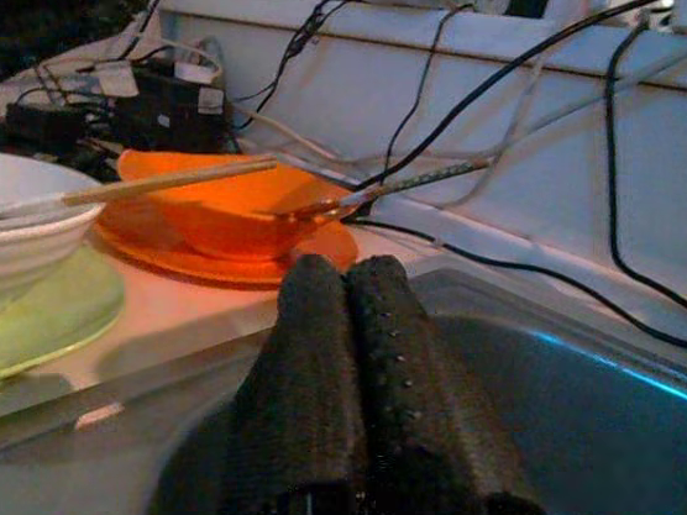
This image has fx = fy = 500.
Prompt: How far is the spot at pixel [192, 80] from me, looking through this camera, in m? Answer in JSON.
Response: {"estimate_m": 0.662}

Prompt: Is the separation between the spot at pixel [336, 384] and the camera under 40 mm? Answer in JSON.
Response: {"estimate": false}

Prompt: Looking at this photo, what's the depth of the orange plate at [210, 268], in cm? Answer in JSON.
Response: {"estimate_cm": 36.7}

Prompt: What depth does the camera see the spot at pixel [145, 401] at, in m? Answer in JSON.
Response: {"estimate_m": 0.232}

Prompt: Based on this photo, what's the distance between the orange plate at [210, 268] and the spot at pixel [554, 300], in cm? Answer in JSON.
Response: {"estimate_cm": 29.7}

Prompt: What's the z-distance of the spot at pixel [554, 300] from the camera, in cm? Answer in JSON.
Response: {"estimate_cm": 44.0}

